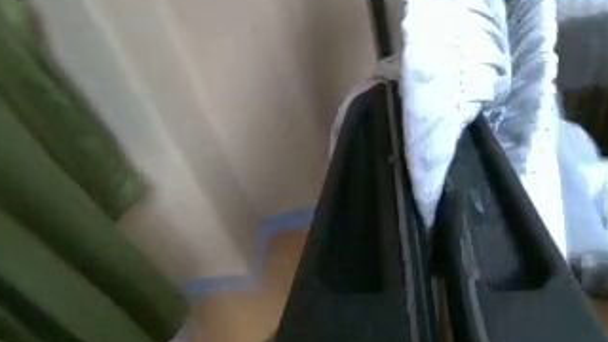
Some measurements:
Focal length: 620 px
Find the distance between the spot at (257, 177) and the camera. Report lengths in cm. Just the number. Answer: 111.8
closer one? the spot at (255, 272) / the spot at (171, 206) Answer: spot at (171, 206)
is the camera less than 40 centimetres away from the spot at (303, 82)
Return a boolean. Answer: False
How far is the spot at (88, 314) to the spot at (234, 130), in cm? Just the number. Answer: 51.4
